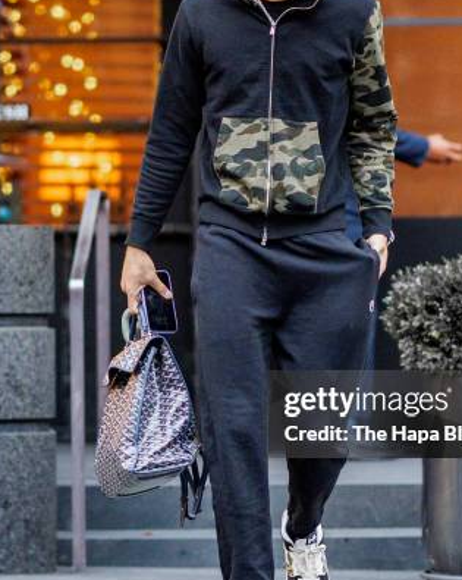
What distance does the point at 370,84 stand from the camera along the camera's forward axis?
24.3 ft

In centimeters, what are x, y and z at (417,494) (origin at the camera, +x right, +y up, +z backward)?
(74, -81, -1154)

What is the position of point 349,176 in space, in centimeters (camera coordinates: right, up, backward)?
(31, 29, -753)

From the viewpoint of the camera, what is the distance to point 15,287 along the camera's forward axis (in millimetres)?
10345

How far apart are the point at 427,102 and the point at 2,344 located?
449 centimetres

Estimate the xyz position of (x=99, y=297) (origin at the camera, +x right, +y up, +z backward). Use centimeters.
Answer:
(-55, -3, -1207)

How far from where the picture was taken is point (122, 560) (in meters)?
11.2

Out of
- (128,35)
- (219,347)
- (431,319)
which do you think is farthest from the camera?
(128,35)

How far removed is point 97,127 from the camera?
1664 centimetres

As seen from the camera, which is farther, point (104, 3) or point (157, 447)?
point (104, 3)

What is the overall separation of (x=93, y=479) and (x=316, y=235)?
4978 mm

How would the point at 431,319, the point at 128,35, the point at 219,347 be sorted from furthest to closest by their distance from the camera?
the point at 128,35
the point at 431,319
the point at 219,347

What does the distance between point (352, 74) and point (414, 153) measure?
5571mm

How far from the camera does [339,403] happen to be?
25.2ft

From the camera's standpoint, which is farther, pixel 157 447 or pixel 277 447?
pixel 277 447

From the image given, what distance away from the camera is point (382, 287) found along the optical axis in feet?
45.4

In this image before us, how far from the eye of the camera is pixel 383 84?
744cm

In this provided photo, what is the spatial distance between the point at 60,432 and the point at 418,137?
3109 mm

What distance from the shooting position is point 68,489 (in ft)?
37.8

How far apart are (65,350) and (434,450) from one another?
222 inches

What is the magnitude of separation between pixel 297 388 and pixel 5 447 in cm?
278

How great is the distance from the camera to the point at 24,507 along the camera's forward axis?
34.1 ft

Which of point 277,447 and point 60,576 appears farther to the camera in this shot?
point 277,447
